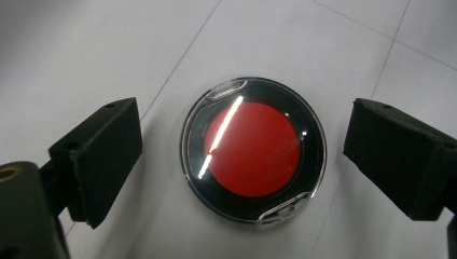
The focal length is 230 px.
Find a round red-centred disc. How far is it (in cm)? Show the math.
Pixel: (254, 153)
Edge pixels: (205, 149), (299, 149)
Apparent size = 299 - 205 = 94 px
Real size ~ 4.0 cm
Depth = focal length * real size / apparent size = 230 * 4.0 / 94 = 9.8 cm
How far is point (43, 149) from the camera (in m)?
0.100
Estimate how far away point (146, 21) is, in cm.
12.0
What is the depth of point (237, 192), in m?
0.093
